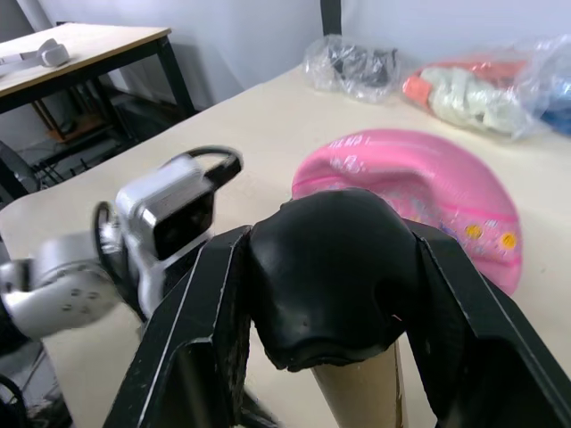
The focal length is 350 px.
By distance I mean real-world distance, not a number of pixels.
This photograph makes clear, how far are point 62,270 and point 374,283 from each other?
0.855 feet

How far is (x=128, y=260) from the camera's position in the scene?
242 millimetres

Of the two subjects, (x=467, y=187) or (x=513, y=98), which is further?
(x=513, y=98)

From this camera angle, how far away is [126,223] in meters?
0.20

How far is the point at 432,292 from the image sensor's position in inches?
2.70

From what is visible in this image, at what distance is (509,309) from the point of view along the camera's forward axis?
0.06 meters

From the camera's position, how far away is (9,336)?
0.839ft

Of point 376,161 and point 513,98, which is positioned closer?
point 376,161

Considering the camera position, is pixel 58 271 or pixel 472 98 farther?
pixel 472 98

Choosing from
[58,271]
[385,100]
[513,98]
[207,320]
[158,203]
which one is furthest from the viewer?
[385,100]

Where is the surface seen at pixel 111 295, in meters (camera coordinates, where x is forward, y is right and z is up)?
(0.273, -0.138, -0.066)

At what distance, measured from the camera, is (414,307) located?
0.234 ft

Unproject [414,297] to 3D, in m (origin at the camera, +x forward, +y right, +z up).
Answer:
(0.071, 0.026, -0.017)

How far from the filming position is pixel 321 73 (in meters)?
0.74

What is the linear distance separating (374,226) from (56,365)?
1.310 feet

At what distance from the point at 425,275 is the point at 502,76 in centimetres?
60.6

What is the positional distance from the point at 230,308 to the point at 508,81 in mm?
614

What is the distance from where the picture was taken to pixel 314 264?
0.07 meters

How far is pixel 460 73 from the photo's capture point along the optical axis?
0.56 m

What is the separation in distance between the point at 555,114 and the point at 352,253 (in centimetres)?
56.4

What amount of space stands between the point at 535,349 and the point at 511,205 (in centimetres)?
23.8

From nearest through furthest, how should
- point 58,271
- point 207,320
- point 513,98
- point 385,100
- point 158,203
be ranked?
point 207,320 → point 158,203 → point 58,271 → point 513,98 → point 385,100

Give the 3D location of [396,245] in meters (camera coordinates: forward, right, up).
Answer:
(0.074, 0.023, -0.007)
